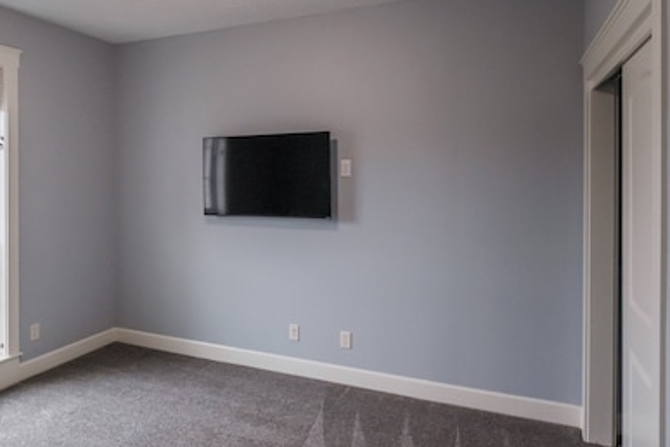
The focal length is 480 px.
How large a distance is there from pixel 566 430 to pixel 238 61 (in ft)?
10.8

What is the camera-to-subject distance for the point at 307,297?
3.63 m

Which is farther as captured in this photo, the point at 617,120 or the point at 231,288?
the point at 231,288

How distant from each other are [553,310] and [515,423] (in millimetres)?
714

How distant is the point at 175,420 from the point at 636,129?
2829mm

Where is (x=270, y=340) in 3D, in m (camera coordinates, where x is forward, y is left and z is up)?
(3.76, 0.52, -0.89)

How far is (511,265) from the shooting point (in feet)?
10.4

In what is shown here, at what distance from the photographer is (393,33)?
3.25 metres

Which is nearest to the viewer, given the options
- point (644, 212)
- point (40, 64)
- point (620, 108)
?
point (644, 212)

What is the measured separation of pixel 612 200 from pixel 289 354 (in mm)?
2339

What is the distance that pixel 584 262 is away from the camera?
2937 mm

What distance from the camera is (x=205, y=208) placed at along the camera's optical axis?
3.75m

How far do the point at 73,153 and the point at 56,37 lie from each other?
3.04 ft

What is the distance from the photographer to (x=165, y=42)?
3.82 meters

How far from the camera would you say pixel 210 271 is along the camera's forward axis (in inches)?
153

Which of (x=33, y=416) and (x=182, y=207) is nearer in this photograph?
(x=33, y=416)

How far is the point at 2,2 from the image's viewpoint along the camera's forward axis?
289 cm

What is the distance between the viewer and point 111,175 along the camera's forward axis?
4075 millimetres

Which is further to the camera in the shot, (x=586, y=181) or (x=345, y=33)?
(x=345, y=33)

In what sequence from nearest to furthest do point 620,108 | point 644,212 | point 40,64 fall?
1. point 644,212
2. point 620,108
3. point 40,64

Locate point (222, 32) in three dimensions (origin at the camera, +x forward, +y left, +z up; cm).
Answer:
(365, 92, 155)

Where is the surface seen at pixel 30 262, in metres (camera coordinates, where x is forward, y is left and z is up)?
(3.36, 2.31, -0.29)

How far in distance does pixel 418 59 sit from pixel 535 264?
1.49 metres
